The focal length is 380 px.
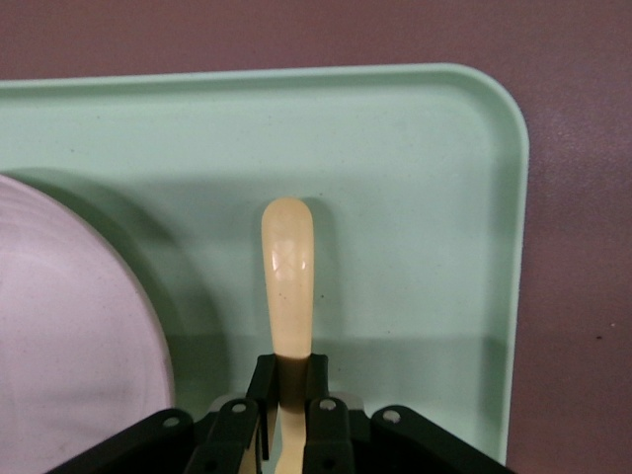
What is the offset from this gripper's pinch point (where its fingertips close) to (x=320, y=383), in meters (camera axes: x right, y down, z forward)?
(0.011, -0.008, -0.027)

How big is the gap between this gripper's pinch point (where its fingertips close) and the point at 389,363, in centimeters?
4.3

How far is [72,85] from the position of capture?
164mm

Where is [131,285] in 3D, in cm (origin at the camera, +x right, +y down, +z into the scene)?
(-8.3, 2.1, 17.0)

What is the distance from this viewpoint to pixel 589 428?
16.7cm

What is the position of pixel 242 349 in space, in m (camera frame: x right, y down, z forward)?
(-0.035, 0.052, 0.178)

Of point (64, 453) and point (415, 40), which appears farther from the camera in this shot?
point (64, 453)

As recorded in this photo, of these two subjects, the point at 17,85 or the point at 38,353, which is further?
the point at 38,353

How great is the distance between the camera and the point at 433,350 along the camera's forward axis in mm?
168

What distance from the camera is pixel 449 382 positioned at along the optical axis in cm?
16.9

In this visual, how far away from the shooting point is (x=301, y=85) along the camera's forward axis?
0.517ft

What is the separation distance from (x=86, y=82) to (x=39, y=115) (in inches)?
1.32

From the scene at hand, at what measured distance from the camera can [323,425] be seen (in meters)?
0.107

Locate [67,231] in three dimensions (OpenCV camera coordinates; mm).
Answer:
(-115, -3, 174)

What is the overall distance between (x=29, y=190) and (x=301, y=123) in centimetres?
11.9

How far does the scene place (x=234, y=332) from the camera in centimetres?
17.7

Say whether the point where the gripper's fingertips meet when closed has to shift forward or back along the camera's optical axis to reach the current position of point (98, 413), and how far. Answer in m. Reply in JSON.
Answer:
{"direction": "forward", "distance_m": 0.025}

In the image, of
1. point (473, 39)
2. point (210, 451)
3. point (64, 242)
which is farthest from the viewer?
point (64, 242)

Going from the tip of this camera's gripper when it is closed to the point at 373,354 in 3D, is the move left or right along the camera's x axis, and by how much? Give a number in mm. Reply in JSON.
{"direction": "right", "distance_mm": 36}

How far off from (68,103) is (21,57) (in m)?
0.030

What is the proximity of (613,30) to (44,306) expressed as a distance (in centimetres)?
27.3

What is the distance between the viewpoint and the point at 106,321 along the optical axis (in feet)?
0.592

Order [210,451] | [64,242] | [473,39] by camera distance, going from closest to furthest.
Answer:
[210,451] < [473,39] < [64,242]

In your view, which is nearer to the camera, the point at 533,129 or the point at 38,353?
the point at 533,129

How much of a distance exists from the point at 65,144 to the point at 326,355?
0.152 metres

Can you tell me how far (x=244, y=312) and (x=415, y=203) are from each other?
0.296ft

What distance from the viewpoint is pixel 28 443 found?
195 mm
